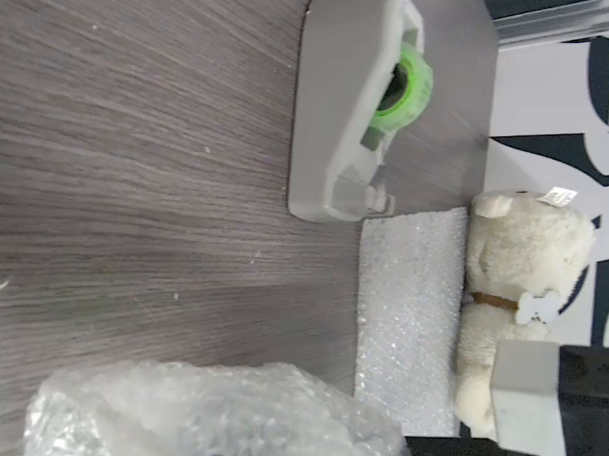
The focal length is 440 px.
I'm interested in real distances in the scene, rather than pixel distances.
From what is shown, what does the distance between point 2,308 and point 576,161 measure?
0.785m

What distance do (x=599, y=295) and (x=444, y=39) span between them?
0.418 m

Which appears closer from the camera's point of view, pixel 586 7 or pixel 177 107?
pixel 177 107

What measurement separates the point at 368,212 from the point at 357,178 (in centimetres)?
1.8

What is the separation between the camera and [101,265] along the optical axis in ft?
0.484

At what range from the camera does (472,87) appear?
0.621m

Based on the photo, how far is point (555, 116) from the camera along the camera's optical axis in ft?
2.497

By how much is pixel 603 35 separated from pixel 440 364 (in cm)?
50.2

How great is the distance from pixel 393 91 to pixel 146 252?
15.9cm

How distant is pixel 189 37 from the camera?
18.0cm

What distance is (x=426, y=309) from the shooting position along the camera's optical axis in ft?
1.638

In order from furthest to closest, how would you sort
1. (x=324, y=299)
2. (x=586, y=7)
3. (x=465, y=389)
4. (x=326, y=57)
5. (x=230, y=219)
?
(x=586, y=7)
(x=465, y=389)
(x=324, y=299)
(x=326, y=57)
(x=230, y=219)

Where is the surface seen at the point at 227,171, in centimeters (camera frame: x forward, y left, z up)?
(20.9, 3.8, 2.6)

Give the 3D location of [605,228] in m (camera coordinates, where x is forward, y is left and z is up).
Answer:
(0.723, -0.386, -0.002)

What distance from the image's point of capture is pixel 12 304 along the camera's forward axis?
0.388 ft

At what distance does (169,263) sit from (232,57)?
3.80 inches

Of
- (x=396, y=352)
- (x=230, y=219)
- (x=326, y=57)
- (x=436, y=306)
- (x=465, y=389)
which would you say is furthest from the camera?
(x=465, y=389)

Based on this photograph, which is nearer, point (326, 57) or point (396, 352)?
point (326, 57)

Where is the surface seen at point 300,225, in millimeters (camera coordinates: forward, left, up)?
(274, 5, 2)

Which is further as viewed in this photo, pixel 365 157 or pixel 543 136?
pixel 543 136

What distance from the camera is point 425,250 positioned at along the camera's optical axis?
484 mm

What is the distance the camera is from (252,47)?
0.220 m

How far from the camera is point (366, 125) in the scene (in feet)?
0.830
